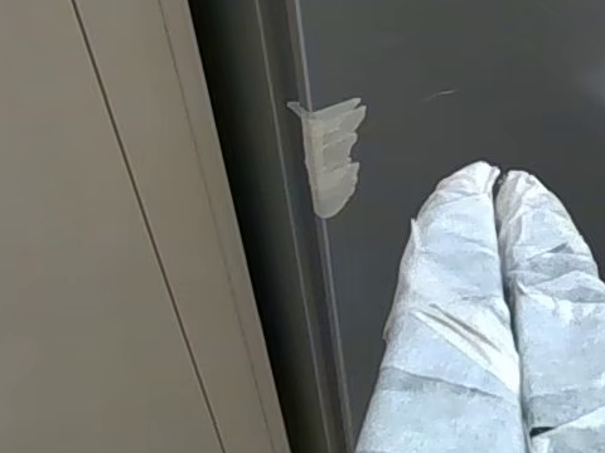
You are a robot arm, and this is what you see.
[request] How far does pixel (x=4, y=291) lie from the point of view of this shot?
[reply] It's about 0.585 metres away.
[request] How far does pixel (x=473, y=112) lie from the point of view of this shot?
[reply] It's about 0.601 metres away.
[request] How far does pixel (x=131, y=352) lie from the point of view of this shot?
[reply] It's about 0.687 metres away.
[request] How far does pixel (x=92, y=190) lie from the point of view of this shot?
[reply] It's about 0.573 metres away.
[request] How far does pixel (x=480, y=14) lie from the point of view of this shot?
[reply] It's about 0.545 metres away.
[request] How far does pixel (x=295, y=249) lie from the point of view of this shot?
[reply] It's about 0.644 metres away.
